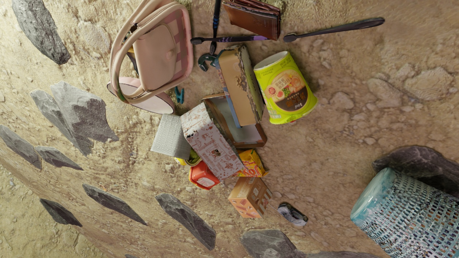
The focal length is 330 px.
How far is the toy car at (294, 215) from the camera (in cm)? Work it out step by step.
Opposite edges: (279, 205), (305, 224)
Real size across the line of sight ≈ 10.4 cm
Apparent size = √((305 − 279)² + (224 − 205)²) = 32 px
Depth = focal length × real size / apparent size = 330 × 10.4 / 32 = 107.2 cm
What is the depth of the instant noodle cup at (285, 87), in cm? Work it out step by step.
Opposite edges: (268, 56), (297, 119)
Real size across the line of sight ≈ 14.4 cm
Apparent size = √((297 − 268)² + (119 − 56)²) = 69 px
Depth = focal length × real size / apparent size = 330 × 14.4 / 69 = 68.9 cm
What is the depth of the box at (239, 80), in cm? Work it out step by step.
Opposite edges: (227, 47), (252, 124)
Real size across the line of sight ≈ 17.8 cm
Apparent size = √((252 − 227)² + (124 − 47)²) = 81 px
Depth = focal length × real size / apparent size = 330 × 17.8 / 81 = 72.5 cm
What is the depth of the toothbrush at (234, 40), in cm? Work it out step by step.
Opposite edges: (190, 41), (264, 36)
Real size across the line of sight ≈ 15.7 cm
Apparent size = √((264 − 190)² + (41 − 36)²) = 74 px
Depth = focal length × real size / apparent size = 330 × 15.7 / 74 = 70.0 cm
